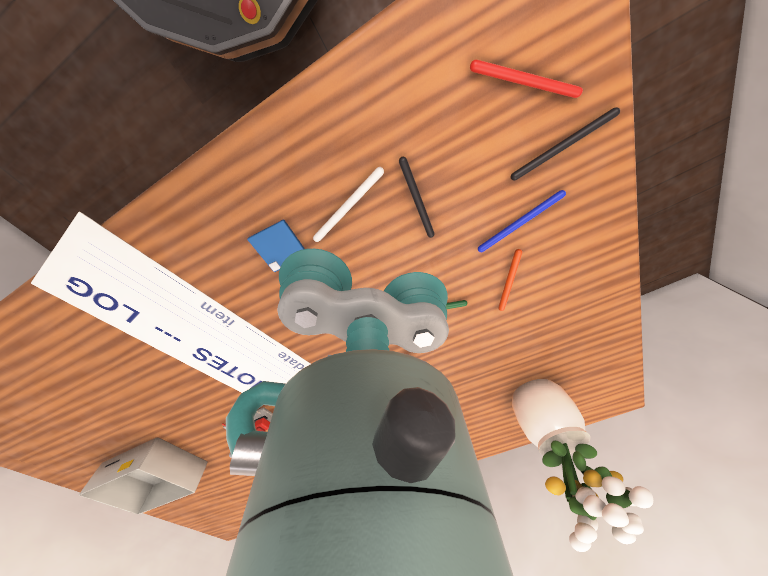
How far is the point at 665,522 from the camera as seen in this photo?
93.9cm

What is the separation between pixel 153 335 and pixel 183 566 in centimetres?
121.5

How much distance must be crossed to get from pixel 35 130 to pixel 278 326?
4.004ft

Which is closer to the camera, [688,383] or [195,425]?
[195,425]

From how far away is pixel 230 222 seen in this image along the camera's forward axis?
42.1 centimetres

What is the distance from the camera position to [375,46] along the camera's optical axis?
0.321 m

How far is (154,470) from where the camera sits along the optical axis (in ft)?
2.193

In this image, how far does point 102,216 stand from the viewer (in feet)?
3.663

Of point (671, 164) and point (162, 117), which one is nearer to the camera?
point (162, 117)

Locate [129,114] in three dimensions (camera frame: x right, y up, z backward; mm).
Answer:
(-853, 582, -941)

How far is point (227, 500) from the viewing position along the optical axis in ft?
3.036

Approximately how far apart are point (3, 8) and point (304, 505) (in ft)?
5.027

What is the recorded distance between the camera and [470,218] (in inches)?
17.42

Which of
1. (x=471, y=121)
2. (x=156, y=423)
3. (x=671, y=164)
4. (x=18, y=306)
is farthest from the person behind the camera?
(x=671, y=164)

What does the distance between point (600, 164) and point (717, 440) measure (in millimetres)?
1299

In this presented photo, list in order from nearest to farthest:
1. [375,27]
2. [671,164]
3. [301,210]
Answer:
[375,27] < [301,210] < [671,164]

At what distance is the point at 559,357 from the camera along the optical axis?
25.20 inches

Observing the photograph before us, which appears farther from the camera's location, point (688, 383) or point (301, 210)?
point (688, 383)

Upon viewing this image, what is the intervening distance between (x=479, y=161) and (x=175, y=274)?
507 mm

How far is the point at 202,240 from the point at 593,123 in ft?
1.899

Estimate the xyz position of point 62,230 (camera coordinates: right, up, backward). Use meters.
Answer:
(-1.301, 0.233, -1.136)

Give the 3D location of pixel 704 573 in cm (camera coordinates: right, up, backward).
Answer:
(95.4, -85.0, -83.5)

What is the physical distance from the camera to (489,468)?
4.271 ft
